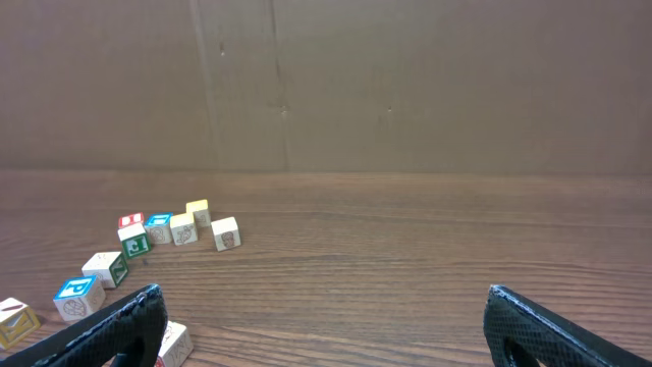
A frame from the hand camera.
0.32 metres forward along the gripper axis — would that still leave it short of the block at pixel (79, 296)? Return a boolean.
False
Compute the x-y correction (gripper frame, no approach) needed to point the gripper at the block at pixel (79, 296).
Go 24.4 centimetres to the left and 16.8 centimetres down.
